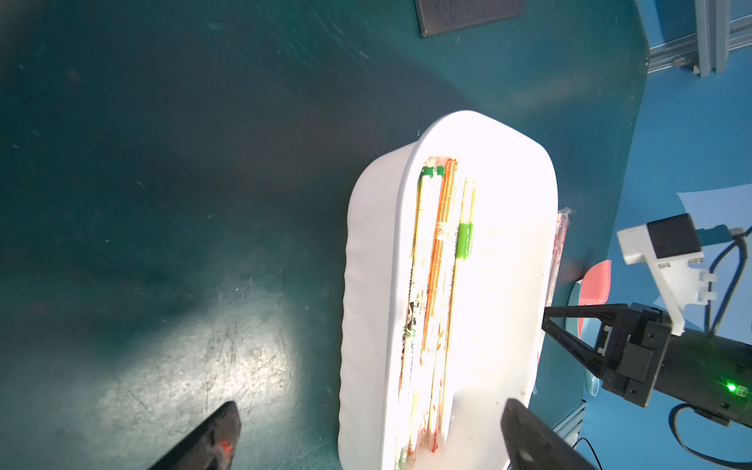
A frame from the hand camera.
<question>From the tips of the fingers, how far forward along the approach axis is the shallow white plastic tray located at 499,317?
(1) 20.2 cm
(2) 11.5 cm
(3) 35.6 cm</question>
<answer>(2)</answer>
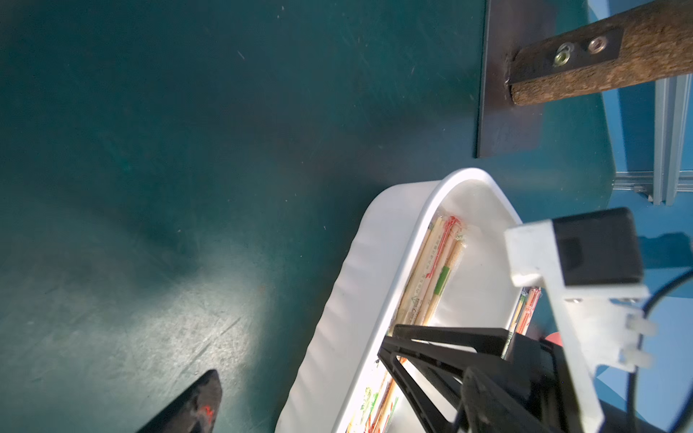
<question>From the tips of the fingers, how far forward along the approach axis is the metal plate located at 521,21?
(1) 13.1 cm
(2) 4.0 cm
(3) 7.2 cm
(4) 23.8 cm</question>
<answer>(4)</answer>
